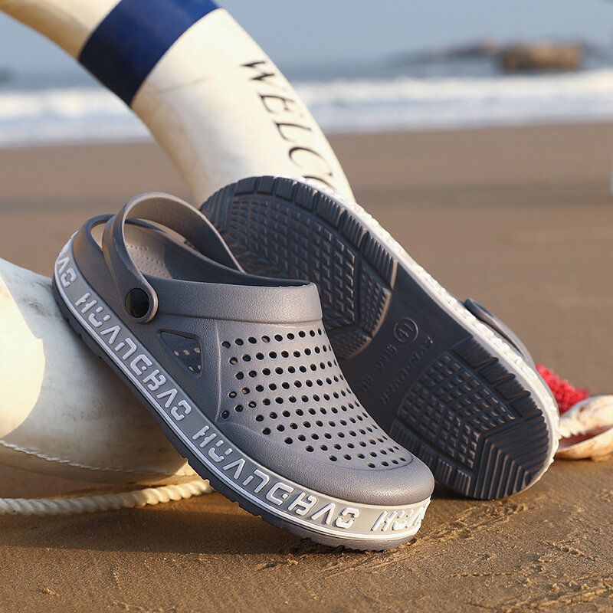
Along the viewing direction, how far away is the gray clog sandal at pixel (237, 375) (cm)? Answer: Approximately 84.6 cm.
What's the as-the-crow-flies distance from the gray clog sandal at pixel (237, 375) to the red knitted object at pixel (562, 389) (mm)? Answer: Looks like 346 mm.
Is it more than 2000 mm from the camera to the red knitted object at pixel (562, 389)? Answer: no
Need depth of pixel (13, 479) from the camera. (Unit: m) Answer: Its depth is about 1.022 m.
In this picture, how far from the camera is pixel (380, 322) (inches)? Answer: Around 36.9 in.
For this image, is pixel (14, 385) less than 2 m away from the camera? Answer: yes
